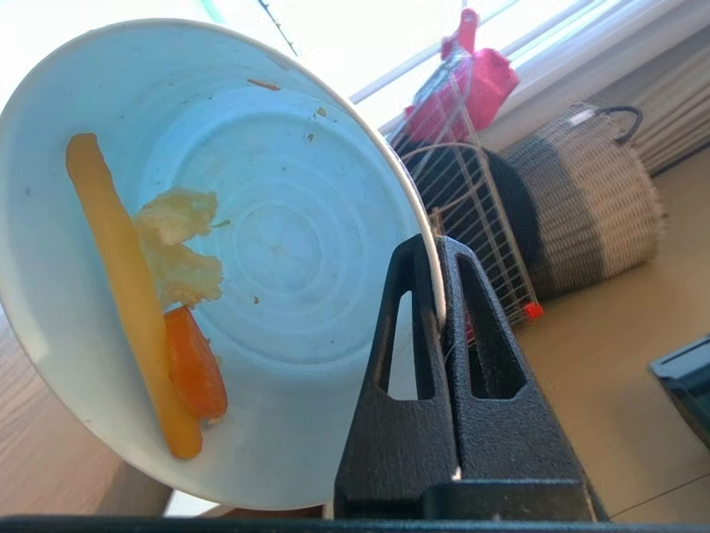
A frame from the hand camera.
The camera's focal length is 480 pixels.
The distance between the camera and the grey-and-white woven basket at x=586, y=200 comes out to 97.8 cm.
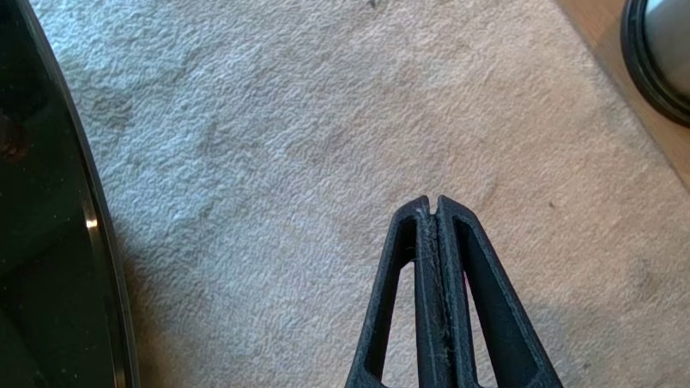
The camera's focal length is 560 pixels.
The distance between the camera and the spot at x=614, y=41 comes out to 65.9 cm.
